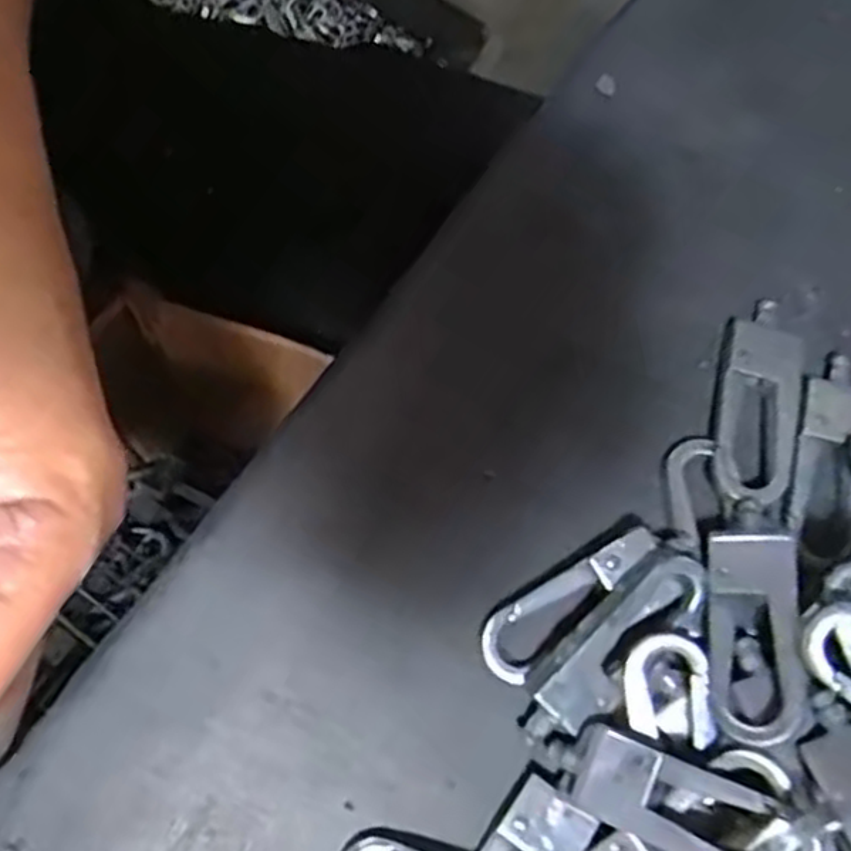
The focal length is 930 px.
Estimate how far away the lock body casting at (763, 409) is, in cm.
18.5
